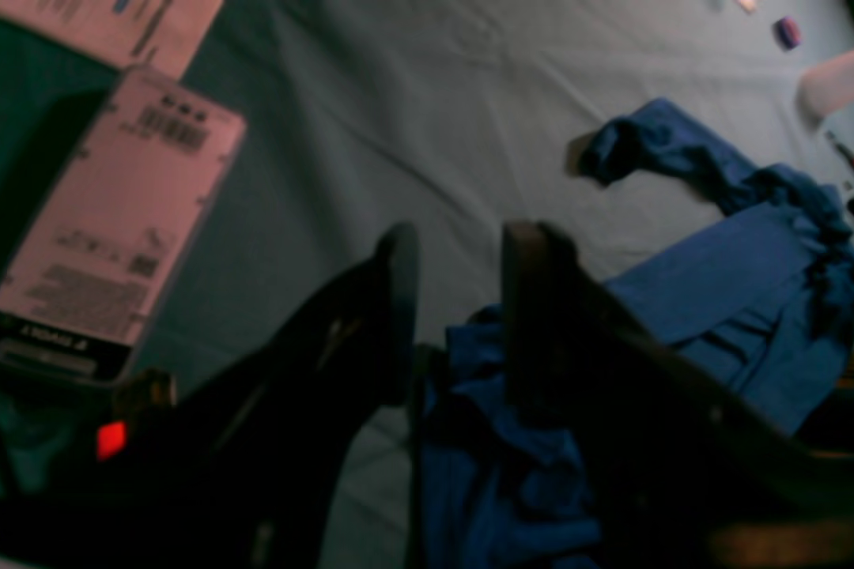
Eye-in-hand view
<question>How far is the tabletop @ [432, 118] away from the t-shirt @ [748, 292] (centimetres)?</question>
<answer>Around 35.5 cm, point to point.</answer>
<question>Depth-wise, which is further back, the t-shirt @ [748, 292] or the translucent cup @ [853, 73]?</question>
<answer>The translucent cup lies farther out.</answer>
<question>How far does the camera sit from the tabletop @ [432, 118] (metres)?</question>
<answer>It's about 0.280 m away.</answer>
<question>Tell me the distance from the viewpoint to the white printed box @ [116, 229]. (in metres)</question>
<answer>Its depth is about 0.163 m.</answer>
